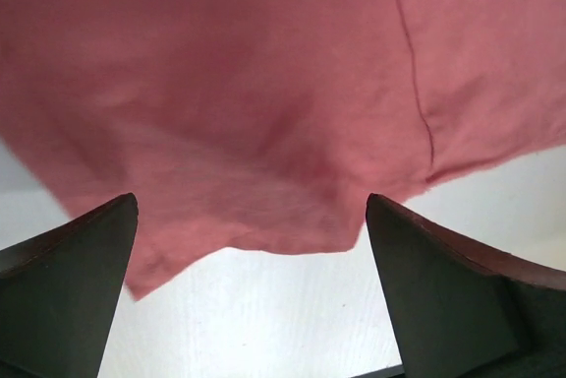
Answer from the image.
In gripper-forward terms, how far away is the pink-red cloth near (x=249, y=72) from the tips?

Approx. 36 mm

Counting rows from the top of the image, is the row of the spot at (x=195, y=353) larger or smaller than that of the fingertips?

Larger

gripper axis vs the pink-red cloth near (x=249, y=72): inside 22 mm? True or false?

False

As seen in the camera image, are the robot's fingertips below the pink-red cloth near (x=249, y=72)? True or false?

True

